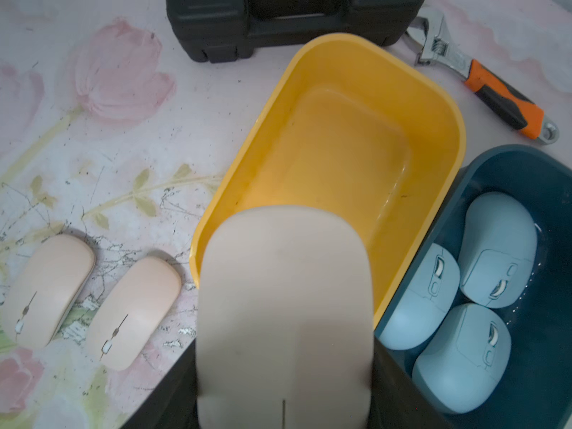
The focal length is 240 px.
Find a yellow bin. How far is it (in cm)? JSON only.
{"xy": [353, 146], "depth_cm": 26.2}
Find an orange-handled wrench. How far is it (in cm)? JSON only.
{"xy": [516, 109], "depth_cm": 25.4}
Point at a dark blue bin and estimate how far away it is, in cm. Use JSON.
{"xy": [563, 319], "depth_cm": 22.2}
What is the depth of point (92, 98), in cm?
26.4
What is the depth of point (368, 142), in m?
0.261
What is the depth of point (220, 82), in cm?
26.7
